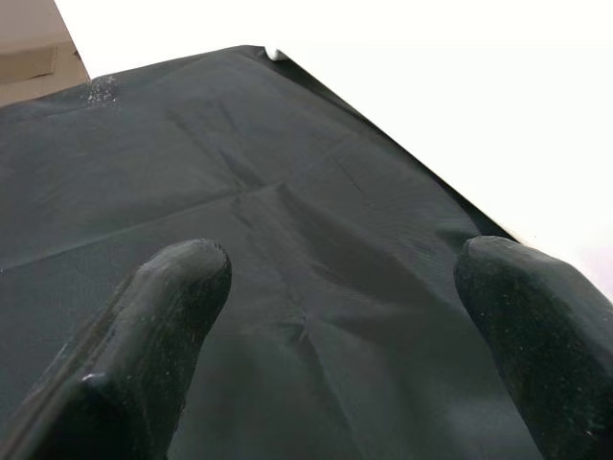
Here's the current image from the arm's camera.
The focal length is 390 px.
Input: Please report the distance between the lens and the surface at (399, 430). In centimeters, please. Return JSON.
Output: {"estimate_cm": 16.0}
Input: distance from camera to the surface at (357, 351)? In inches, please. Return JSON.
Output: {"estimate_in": 7.3}
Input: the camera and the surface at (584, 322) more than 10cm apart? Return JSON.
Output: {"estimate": false}
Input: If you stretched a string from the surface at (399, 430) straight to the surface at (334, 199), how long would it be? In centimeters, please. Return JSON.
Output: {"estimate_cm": 14.9}
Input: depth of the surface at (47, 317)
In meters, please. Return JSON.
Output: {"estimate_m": 0.219}
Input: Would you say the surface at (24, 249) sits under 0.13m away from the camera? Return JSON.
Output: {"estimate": false}
